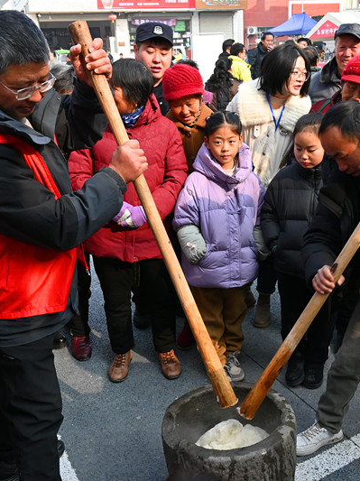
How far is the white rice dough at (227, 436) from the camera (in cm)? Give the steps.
Edge pixels: (195, 443), (267, 433)
Actual size: about 34.0 cm
Size in the image = sqrt((267 - 195)^2 + (443 - 433)^2) = 73 px
Focal length: about 500 px
Distance = focal length * actual size / size in the image = 500 * 34.0 / 73 = 232.9 cm
